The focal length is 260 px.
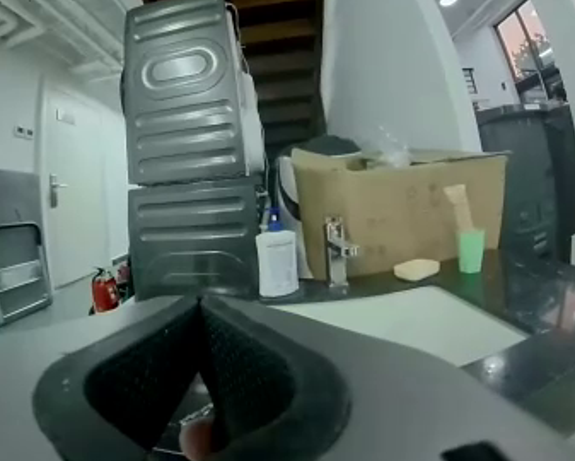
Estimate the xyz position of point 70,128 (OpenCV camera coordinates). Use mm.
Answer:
(-2176, -970, 1863)

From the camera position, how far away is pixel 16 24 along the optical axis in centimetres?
77.7

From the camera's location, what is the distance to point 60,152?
1.76 m

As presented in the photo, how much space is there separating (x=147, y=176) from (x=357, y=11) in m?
1.62

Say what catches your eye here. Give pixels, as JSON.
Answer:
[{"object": "tap", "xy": [338, 246]}]

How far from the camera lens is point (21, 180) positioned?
47.98 inches

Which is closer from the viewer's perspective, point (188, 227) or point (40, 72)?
point (188, 227)

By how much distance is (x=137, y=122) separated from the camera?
2.654ft

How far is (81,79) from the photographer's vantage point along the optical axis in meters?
1.93

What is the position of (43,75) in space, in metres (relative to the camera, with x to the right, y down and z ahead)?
(-2.219, -1.383, 1.389)

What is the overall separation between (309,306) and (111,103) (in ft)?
11.63

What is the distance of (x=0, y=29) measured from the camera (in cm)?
72.1

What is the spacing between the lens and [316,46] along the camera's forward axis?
1.82m

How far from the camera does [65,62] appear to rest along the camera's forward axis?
164.5 centimetres

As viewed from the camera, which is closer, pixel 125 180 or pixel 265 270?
pixel 265 270

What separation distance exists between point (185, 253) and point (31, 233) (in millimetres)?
1532

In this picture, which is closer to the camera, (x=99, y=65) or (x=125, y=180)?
(x=99, y=65)

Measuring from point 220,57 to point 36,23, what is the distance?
1757 millimetres
